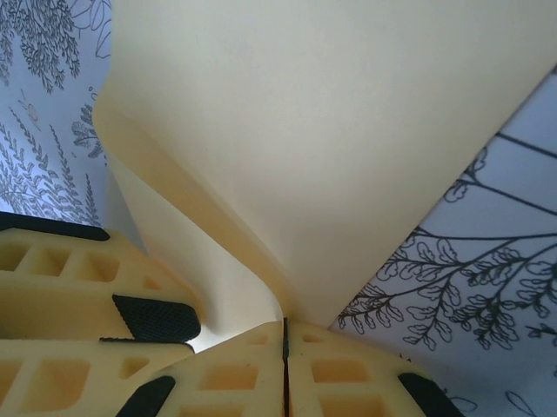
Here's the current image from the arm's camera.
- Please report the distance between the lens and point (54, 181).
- About 16.5 cm
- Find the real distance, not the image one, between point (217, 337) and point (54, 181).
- About 12.1 cm
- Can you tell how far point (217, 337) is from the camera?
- About 10.6 cm
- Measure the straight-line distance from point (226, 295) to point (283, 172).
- About 4.2 cm
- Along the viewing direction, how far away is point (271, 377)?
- About 6.3 cm
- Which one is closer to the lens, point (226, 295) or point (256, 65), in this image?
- Point (256, 65)
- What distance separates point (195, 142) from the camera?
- About 8.6 cm
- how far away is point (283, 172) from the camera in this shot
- About 7.4 cm
